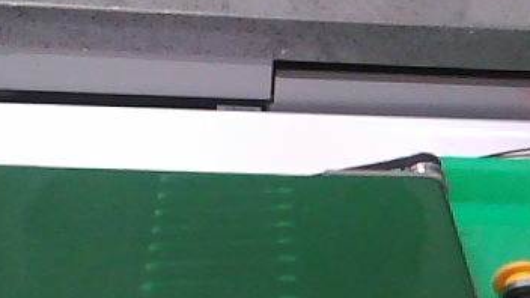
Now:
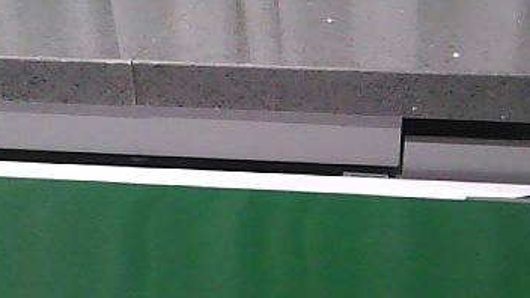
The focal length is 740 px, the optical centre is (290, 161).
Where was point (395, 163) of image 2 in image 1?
[267, 96]
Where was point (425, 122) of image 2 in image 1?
[294, 63]
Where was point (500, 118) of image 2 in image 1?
[364, 60]
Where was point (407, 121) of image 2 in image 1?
[277, 62]
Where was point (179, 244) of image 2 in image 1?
[54, 240]
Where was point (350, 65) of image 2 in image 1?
[220, 6]
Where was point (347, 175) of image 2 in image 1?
[219, 109]
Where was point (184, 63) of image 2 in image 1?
[47, 4]
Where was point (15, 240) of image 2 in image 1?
out of view
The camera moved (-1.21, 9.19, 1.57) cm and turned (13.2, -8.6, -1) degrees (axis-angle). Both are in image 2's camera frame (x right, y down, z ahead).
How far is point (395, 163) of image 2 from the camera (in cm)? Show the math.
In image 1: (267, 96)
Lens distortion: small
With the camera's turn undone = (267, 96) rotated by (-13.2, 8.6, 1) degrees = (379, 268)
Disparity in y = 268 − 163 = 105 px
Pixels from centre = 268 − 161 = 107 px
Depth = (focal length × move down − pixels from centre × move ahead) / disparity = (740 × 9.19 − 107 × 1.57) / 105 = (6800.6 − 167.99) / 105 = 6632.61 / 105 = 63.2 cm
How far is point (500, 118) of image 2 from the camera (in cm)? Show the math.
In image 1: (364, 60)
Lens distortion: small
With the camera's turn undone = (364, 60) rotated by (-13.2, 8.6, 1) degrees = (479, 234)
Disparity in y = 234 − 118 = 116 px
Pixels from centre = 234 − 161 = 73 px
Depth = (focal length × move down − pixels from centre × move ahead) / disparity = (740 × 9.19 − 73 × 1.57) / 116 = (6800.6 − 114.61) / 116 = 6685.99 / 116 = 57.6 cm
